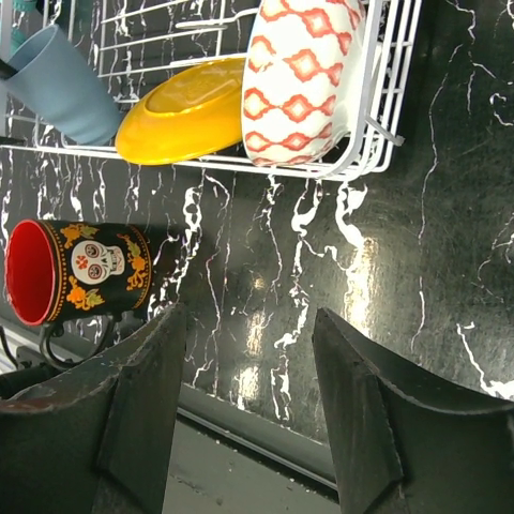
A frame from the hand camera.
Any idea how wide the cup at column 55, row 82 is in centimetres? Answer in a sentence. The width of the cup at column 55, row 82 is 6.9 cm.
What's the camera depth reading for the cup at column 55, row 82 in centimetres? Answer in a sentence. The cup at column 55, row 82 appears at a camera distance of 38.9 cm.
